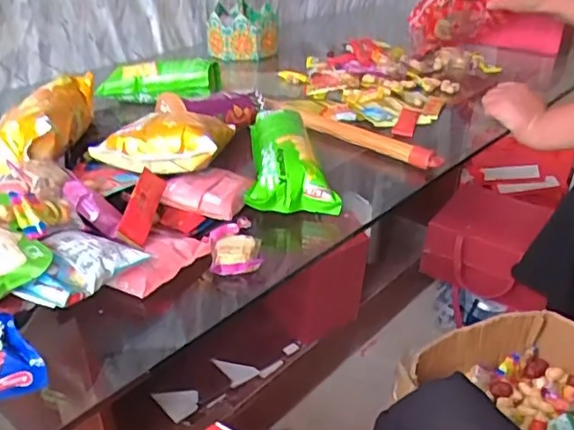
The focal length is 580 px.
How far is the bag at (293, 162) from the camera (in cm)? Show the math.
Edges: (287, 109), (287, 214)
True size ≈ 13.5 cm
Size in the image = 214 − 109 = 105 px
Depth = focal length × true size / size in the image = 580 × 13.5 / 105 = 74.6 cm
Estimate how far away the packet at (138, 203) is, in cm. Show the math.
Edges: (155, 174), (127, 242)
True size ≈ 7.8 cm
Size in the image = √((155 − 127)² + (242 − 174)²) = 74 px
Depth = focal length × true size / size in the image = 580 × 7.8 / 74 = 61.1 cm
